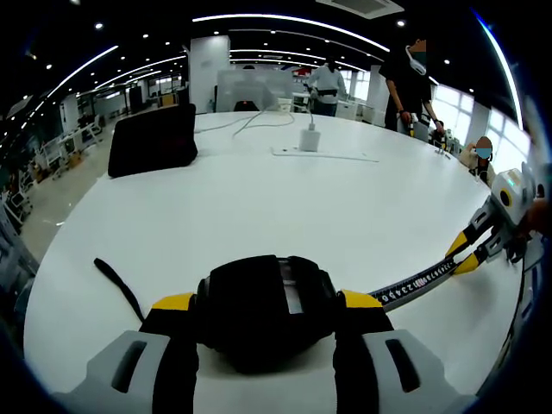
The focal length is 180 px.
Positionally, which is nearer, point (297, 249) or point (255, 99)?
point (297, 249)

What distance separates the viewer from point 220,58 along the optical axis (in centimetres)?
317.0

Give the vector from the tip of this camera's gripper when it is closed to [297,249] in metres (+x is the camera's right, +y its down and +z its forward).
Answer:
(0.026, -0.014, 0.089)

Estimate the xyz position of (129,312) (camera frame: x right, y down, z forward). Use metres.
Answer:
(-0.142, 0.102, 0.119)

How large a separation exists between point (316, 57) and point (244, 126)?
20.252 ft

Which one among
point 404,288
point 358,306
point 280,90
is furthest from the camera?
point 280,90

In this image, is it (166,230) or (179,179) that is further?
(179,179)

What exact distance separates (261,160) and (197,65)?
4729 mm

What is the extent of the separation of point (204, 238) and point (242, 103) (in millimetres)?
925

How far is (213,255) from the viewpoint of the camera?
0.631 feet

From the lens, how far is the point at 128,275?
0.156 meters

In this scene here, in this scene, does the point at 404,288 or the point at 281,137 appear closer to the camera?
the point at 404,288

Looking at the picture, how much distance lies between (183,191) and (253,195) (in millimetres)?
120

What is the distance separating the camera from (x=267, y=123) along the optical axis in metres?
0.648

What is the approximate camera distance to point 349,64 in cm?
427.1

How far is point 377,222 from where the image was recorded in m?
0.244

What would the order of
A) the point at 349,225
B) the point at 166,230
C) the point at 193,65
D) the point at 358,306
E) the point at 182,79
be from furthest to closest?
the point at 182,79 → the point at 193,65 → the point at 349,225 → the point at 166,230 → the point at 358,306

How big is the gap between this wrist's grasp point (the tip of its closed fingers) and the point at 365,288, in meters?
0.110

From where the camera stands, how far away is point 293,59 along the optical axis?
4.468 meters

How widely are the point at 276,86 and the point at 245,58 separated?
545.4 cm

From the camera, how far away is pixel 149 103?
3705 millimetres

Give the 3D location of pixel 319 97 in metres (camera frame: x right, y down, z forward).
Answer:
(0.752, -1.777, 2.404)

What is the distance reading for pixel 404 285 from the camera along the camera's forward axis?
152mm

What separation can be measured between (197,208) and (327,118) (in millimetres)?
900

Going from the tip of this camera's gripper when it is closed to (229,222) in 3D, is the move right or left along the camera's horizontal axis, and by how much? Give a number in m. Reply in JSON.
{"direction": "left", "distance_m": 0.058}

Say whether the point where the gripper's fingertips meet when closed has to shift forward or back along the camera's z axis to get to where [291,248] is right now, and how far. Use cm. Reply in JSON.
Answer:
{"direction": "forward", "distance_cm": 9.0}

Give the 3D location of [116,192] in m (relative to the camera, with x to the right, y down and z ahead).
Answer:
(-0.325, -0.038, 0.277)
